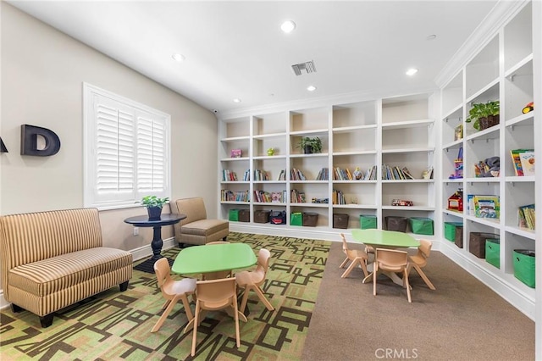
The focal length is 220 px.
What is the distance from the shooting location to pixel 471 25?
2514 mm

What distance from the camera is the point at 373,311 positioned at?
216 centimetres

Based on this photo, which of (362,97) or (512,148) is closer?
(512,148)

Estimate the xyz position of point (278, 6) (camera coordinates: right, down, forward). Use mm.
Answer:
(72, -1749, 2227)

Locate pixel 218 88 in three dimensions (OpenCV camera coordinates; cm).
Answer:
(-97, -172, 414)

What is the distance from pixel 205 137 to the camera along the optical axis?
5184 millimetres

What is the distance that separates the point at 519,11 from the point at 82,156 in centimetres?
509

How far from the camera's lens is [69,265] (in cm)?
210

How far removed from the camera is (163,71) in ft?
11.5

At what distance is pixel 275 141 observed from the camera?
5.44 meters

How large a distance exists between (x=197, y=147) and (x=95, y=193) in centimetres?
227

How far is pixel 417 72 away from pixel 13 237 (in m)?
5.48

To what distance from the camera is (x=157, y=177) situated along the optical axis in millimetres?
3961

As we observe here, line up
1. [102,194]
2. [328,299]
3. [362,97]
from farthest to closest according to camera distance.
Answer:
[362,97]
[102,194]
[328,299]

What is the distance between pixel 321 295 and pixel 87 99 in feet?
12.4

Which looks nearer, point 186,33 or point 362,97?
point 186,33

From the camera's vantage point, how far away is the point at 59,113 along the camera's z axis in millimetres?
2633

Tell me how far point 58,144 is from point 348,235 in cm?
474

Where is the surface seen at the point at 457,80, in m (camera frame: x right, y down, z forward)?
(3.06, -1.63, 3.64)

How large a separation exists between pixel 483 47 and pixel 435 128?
1.56m

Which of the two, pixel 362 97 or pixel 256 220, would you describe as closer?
pixel 362 97

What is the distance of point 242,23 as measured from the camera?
246 cm

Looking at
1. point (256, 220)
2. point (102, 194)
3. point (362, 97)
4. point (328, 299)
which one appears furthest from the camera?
point (256, 220)
